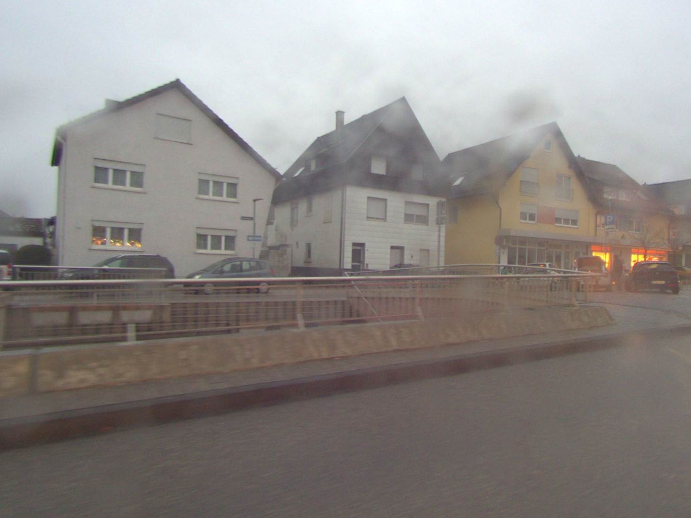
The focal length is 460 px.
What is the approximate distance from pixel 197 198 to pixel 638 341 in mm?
21346

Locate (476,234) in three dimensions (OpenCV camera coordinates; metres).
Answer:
(10.53, -1.88, 36.86)

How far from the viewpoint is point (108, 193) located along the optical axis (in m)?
22.1

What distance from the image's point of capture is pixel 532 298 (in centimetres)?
1046

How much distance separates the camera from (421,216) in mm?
33881

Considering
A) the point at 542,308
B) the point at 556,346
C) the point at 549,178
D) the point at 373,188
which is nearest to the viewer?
the point at 556,346

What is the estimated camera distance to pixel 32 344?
11.5m

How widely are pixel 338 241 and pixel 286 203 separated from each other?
9634 mm

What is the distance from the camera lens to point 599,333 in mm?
8042

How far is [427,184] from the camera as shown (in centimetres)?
3319

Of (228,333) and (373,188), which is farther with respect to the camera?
(373,188)

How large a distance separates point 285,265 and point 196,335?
79.3 feet

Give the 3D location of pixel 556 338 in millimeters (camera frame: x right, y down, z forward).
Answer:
(3451, 1255, 7451)

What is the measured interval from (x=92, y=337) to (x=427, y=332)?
965 cm

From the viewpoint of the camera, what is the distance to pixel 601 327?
8.97 metres

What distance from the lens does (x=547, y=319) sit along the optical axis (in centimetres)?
843

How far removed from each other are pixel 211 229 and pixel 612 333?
2082cm

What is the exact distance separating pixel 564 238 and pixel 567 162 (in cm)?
627

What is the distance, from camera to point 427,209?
33.7 m

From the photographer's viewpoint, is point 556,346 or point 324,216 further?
point 324,216

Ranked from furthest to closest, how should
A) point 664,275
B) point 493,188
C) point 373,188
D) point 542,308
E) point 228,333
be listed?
point 493,188 > point 373,188 > point 664,275 > point 228,333 > point 542,308

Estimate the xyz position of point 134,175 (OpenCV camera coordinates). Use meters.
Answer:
(-10.35, -3.93, 22.97)

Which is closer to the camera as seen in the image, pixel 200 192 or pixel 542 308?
pixel 542 308
